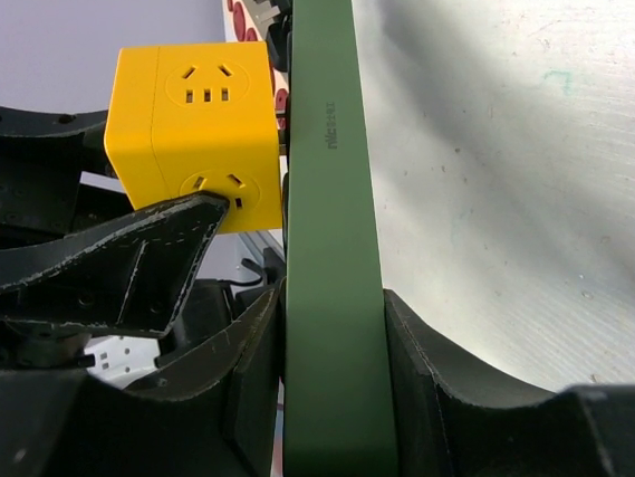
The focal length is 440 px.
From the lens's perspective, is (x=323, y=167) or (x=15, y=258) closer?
(x=323, y=167)

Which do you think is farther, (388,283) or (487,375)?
(388,283)

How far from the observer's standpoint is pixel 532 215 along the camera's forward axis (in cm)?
18.9

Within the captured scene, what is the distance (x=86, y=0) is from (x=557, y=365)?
64.3cm

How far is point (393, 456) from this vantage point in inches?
4.05

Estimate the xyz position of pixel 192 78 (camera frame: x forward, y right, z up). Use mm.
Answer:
(165, -46, 59)

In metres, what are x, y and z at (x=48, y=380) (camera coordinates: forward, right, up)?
(0.035, -0.021, -0.011)

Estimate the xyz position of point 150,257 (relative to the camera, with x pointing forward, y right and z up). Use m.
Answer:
(0.185, -0.069, -0.008)

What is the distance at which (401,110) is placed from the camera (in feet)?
0.87

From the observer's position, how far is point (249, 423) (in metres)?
0.09

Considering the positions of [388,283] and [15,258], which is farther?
[388,283]

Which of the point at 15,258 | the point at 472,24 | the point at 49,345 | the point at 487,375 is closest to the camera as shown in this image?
the point at 487,375

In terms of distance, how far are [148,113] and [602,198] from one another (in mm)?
167

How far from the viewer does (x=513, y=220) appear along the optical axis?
0.20 metres

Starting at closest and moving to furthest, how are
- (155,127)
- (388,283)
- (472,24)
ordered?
(155,127), (472,24), (388,283)

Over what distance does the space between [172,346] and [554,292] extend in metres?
0.36

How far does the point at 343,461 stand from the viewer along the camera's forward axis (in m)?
0.10

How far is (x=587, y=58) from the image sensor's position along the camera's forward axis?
15.4 centimetres

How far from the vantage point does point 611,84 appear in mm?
148

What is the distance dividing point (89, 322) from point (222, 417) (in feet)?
0.49

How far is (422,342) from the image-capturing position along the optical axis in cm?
9.5

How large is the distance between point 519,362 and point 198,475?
0.629ft

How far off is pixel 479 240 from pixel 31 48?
0.60 meters
